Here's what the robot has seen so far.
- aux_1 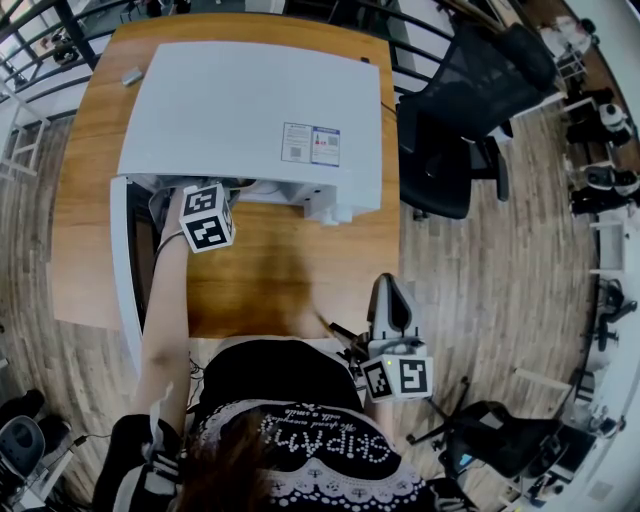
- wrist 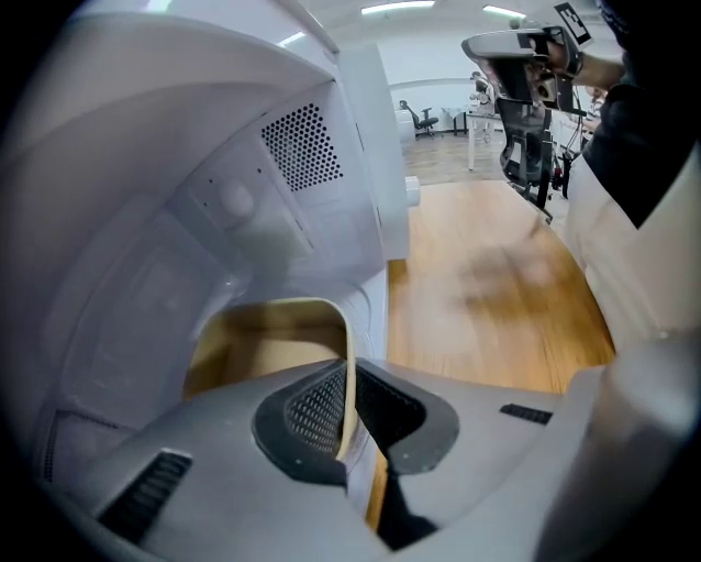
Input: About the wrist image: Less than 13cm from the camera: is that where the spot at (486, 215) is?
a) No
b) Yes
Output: a
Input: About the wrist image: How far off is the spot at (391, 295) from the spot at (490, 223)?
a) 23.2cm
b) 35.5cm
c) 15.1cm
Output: a
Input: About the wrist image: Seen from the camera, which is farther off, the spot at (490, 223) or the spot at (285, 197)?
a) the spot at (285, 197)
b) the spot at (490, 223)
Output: b
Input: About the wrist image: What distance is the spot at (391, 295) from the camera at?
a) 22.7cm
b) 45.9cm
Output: a
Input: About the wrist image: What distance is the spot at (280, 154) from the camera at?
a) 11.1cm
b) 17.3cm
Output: a
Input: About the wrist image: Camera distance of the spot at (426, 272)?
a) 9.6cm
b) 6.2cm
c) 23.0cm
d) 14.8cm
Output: c
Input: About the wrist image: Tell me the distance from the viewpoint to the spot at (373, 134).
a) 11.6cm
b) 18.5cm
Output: a
